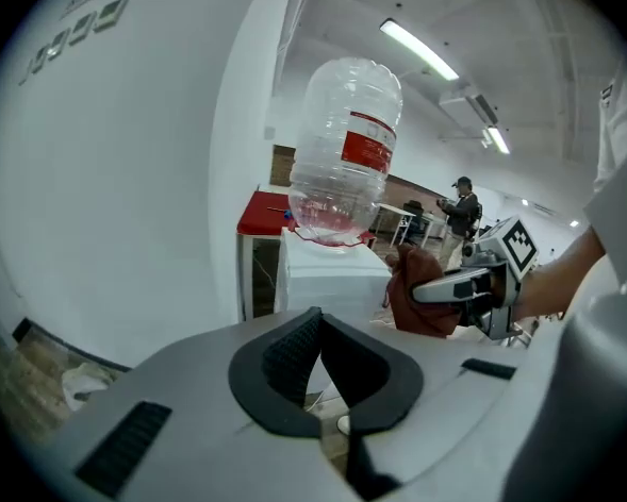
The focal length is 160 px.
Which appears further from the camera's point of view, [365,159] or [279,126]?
[279,126]

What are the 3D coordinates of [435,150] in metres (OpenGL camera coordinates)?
(2.854, 2.314, -2.742)

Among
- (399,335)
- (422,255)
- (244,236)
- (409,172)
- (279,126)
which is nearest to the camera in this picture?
(399,335)

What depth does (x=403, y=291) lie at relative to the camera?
0.614ft

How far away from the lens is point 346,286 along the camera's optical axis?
349mm

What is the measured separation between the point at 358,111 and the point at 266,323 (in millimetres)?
339

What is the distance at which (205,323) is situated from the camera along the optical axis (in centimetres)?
40.4

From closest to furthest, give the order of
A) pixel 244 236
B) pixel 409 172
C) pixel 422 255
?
pixel 422 255 < pixel 244 236 < pixel 409 172

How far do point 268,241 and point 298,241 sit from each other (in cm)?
179.8

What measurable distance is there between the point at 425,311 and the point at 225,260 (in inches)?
19.94

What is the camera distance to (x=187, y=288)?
33.2cm

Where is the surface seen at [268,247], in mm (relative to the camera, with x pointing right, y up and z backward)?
(-564, 44, -1988)

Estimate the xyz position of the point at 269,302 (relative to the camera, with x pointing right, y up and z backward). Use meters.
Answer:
(-0.343, -0.408, -1.222)

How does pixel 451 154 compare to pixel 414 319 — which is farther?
pixel 451 154

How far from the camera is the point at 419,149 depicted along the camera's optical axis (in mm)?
2658

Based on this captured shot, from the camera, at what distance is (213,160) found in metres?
0.248

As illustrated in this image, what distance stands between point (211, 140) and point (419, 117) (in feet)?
13.348

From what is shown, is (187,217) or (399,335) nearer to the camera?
(399,335)

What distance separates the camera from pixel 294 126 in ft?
6.593

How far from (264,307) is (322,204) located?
1.070m

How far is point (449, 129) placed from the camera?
2.341m

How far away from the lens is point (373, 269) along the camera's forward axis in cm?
37.7

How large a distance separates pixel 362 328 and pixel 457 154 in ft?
17.605
